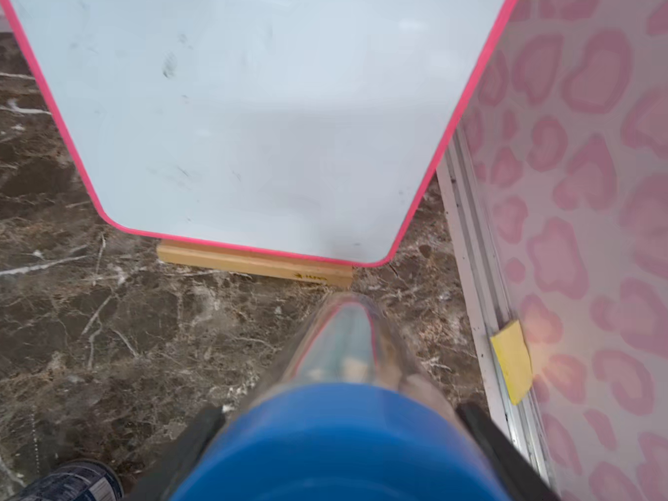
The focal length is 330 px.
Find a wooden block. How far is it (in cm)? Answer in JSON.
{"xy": [179, 253], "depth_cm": 31.7}
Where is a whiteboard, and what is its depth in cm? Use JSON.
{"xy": [258, 78], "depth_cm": 21.0}
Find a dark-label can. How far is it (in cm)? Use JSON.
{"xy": [73, 498], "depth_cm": 25.9}
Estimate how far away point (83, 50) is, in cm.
20.2
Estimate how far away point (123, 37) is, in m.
0.196
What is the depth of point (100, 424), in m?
0.327
